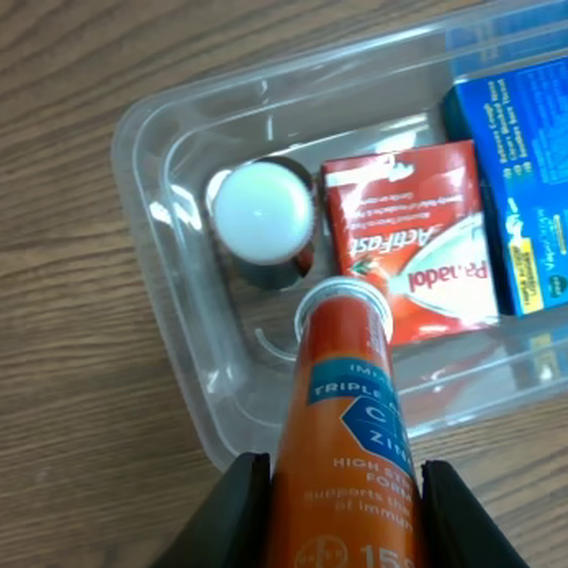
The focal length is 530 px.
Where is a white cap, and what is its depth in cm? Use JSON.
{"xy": [262, 203], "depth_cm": 14.9}
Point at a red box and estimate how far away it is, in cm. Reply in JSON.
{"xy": [403, 203], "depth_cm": 24.0}
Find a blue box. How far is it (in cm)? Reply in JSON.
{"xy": [545, 115], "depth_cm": 24.2}
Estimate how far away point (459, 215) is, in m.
0.243
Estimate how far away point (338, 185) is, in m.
0.235
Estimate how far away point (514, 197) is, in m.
0.242
